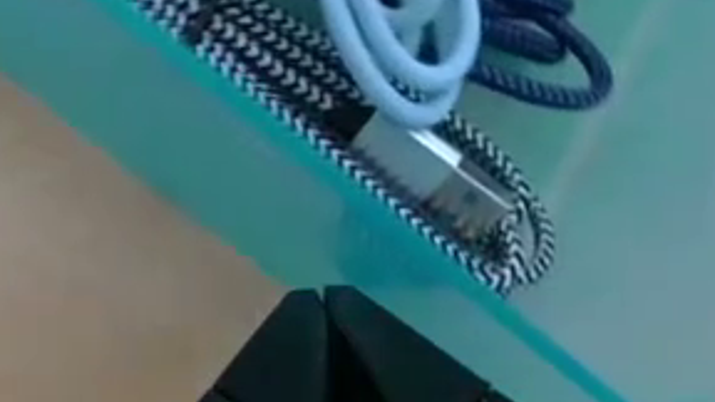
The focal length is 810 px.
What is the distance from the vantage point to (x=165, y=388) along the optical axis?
13.9 centimetres

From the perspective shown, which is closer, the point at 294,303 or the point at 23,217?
the point at 294,303

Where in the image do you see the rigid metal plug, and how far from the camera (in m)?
[450, 189], 0.154 m

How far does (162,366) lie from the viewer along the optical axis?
0.140 meters

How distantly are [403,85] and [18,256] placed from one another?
0.238 ft

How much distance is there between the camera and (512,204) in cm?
16.0

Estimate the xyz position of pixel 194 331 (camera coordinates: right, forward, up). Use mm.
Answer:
(-30, 143, -24)

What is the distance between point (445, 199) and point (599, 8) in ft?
0.264

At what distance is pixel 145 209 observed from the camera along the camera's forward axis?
0.144 m

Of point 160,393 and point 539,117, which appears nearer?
point 160,393

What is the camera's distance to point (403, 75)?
0.452 feet

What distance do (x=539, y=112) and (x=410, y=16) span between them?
58 millimetres

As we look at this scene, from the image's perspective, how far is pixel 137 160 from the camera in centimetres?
14.3

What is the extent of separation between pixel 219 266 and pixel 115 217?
0.070ft

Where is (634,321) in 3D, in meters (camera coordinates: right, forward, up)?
(0.058, 0.183, -0.026)

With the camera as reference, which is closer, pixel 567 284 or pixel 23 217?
pixel 23 217

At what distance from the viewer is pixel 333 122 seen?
0.482 ft

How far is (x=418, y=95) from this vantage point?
143mm
